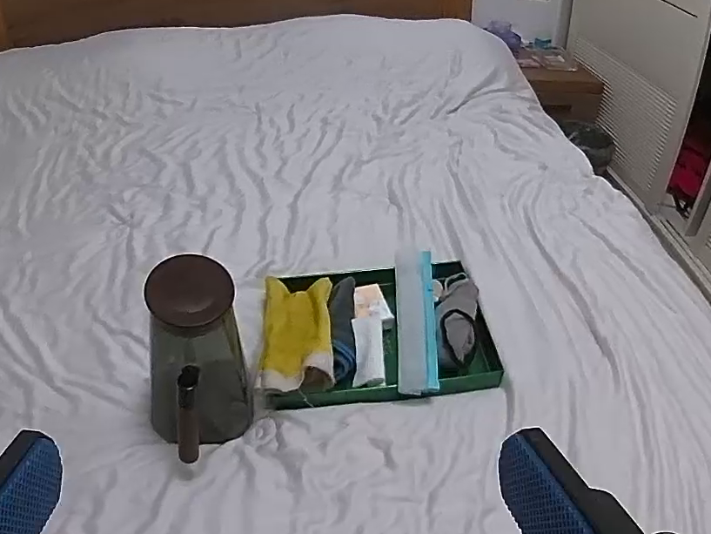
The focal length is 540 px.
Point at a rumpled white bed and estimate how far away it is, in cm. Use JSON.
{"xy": [185, 172], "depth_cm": 107.7}
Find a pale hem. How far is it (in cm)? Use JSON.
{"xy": [280, 381], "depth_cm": 63.5}
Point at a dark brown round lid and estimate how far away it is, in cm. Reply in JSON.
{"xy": [189, 291], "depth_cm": 51.4}
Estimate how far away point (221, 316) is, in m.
0.506
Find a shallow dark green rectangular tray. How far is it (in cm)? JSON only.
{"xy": [492, 372], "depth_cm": 63.6}
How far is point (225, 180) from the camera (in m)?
1.042
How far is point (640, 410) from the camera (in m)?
0.580
